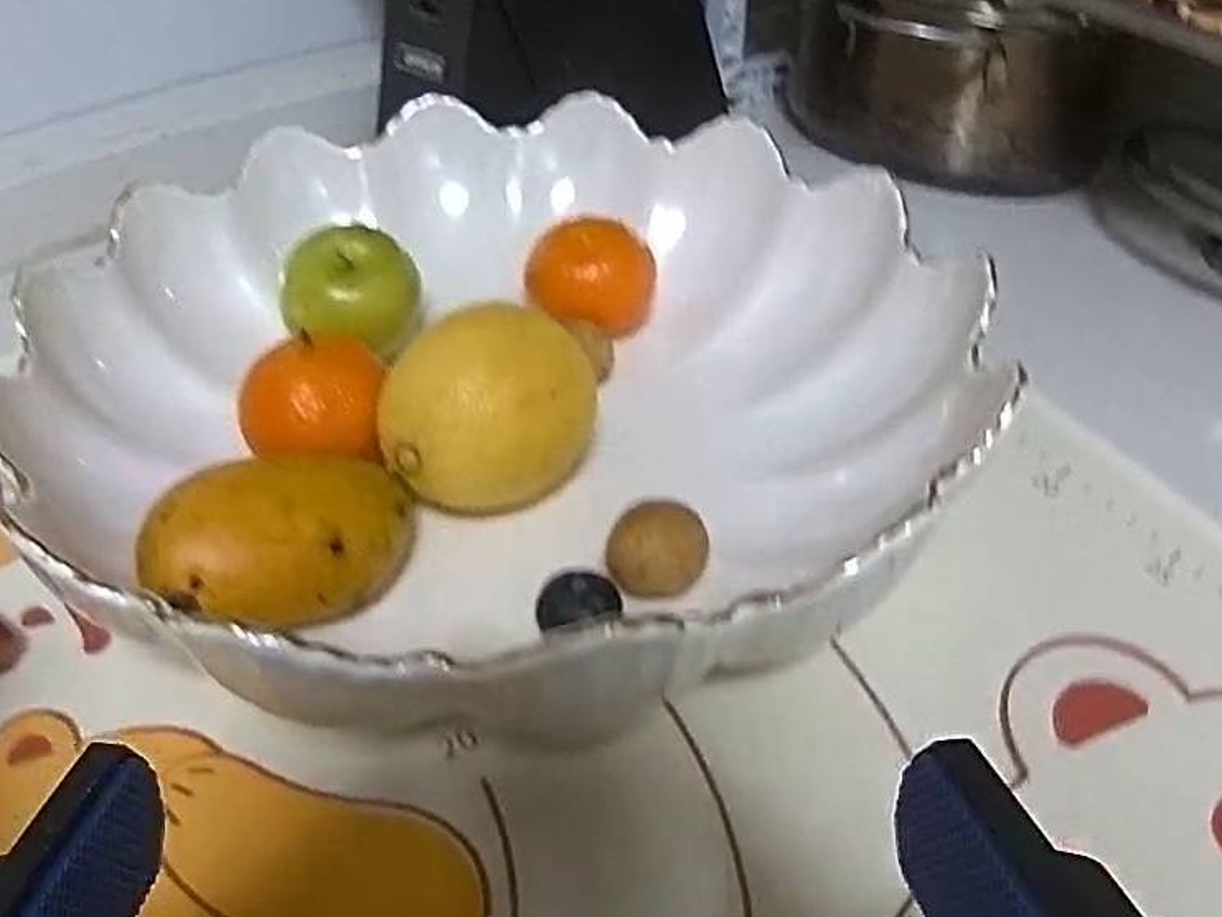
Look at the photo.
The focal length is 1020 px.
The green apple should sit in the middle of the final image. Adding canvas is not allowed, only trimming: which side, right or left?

Right.

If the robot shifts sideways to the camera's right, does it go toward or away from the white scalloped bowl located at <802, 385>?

Toward.

